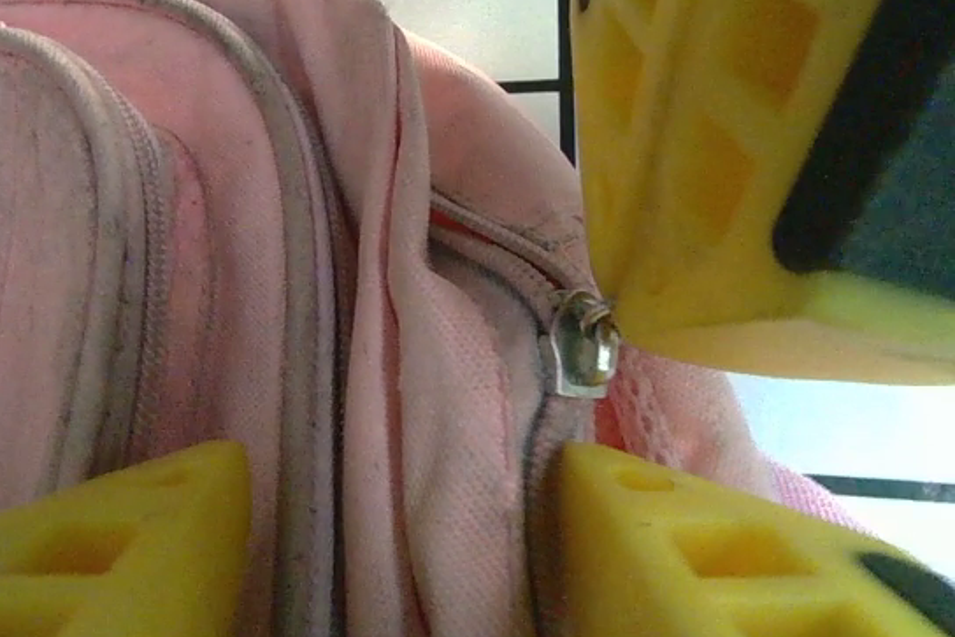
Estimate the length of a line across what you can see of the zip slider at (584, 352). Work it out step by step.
Physical size ~ 1.5 cm
Edges: (584, 292), (584, 397)
Size in the image = 397 - 292 = 105 px
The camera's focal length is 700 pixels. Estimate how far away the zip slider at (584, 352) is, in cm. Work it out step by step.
Distance from the camera = focal length * physical size / size in the image = 700 * 1.5 / 105 = 10.0 cm
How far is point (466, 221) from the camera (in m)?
0.114
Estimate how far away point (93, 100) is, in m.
0.109
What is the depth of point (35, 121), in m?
0.113
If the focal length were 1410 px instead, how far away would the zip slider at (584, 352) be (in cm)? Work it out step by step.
Distance from the camera = focal length * physical size / size in the image = 1410 * 1.5 / 105 = 20.1 cm
